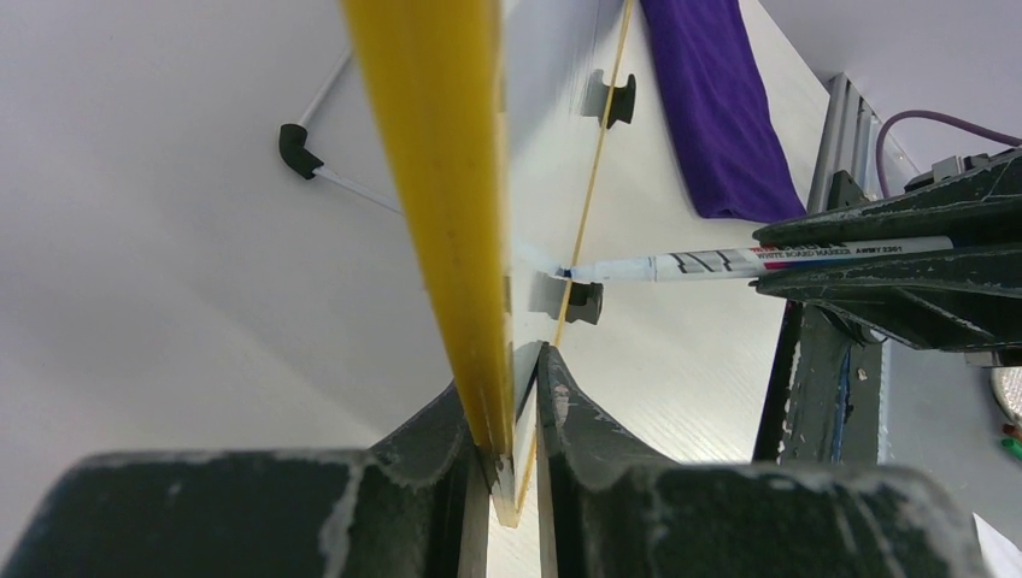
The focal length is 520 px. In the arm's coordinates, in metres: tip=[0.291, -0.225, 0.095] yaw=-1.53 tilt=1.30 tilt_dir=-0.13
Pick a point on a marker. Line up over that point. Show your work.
Marker: at (729, 264)
Going straight down, the gripper lands at: (406, 402)
Gap right in the image ~ 0.070 m
Gap up in the image ~ 0.034 m
Image right, in the arm's axes = (cos(yaw), sin(yaw)) = (cos(-1.53), sin(-1.53)) = (0.041, -0.999)
Image up, in the arm's axes = (-sin(yaw), cos(yaw)) = (0.999, 0.041)
Move = gap right * image right + gap up * image up = 0.070 * (0.041, -0.999) + 0.034 * (0.999, 0.041) = (0.037, -0.069) m
New position = tip + move = (0.291, -0.225) + (0.037, -0.069) = (0.328, -0.294) m
Distance to move = sqrt(0.037**2 + (-0.069)**2) = 0.078 m
Lined up before moving (within 0.02 m)? 0.078 >= 0.02, so no
